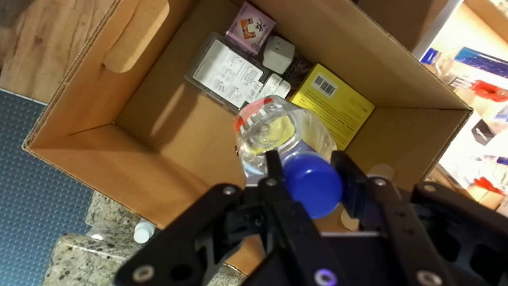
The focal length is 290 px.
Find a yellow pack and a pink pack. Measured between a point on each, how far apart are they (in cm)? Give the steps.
Yellow pack: pixel (337, 103), depth ≈ 53.9 cm
Pink pack: pixel (251, 28), depth ≈ 47.8 cm
Difference across the image ≈ 19.7 cm
Depth difference = 53.9 - 47.8 = 6.1 cm
Straight-line distance = √(difference across the image² + depth difference²) = √(19.7² + 6.1²) = 20.6 cm
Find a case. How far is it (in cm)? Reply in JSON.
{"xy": [228, 69], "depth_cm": 52.2}
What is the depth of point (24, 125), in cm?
128.7
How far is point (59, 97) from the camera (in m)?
0.282
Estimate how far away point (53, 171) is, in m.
1.331
